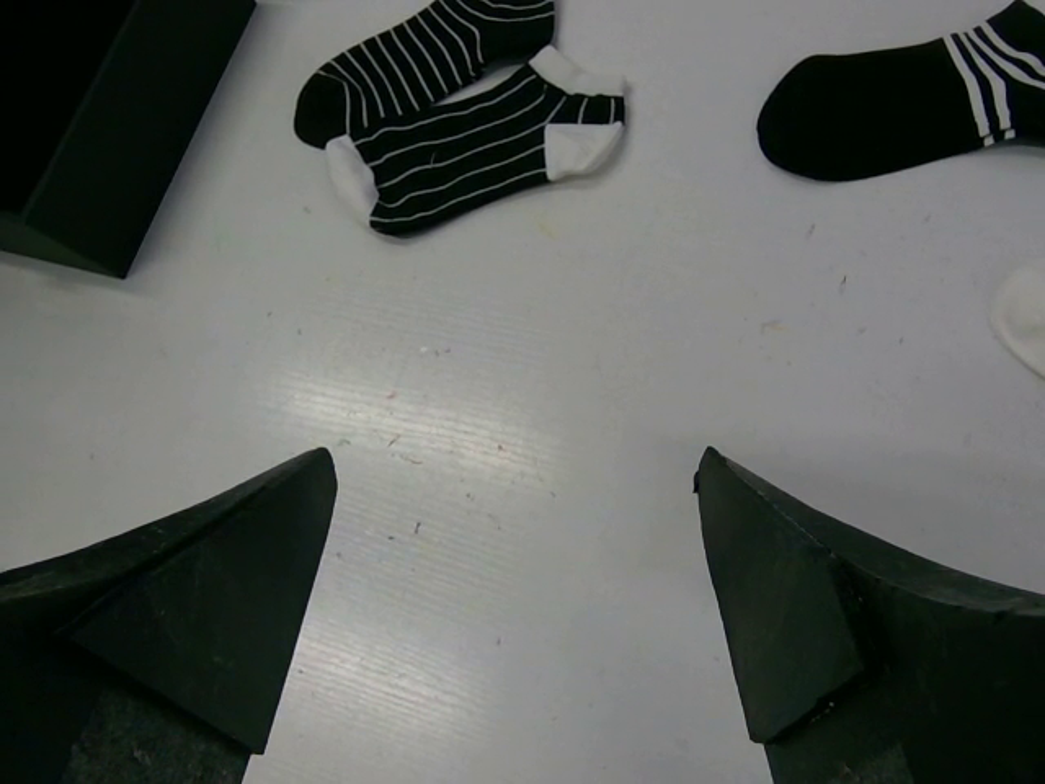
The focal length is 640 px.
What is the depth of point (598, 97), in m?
0.40
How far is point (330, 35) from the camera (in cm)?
46.8
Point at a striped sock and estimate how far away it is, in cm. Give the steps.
Position in the image: (415, 172)
Endpoints: (349, 205), (623, 86)
Span in the image = sqrt((623 - 349)^2 + (205 - 86)^2) = 299 px
Real span: about 18.8 cm
Distance from the camera = focal length * real span / span in the image = 640 * 18.8 / 299 = 40.2 cm
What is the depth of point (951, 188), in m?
0.36
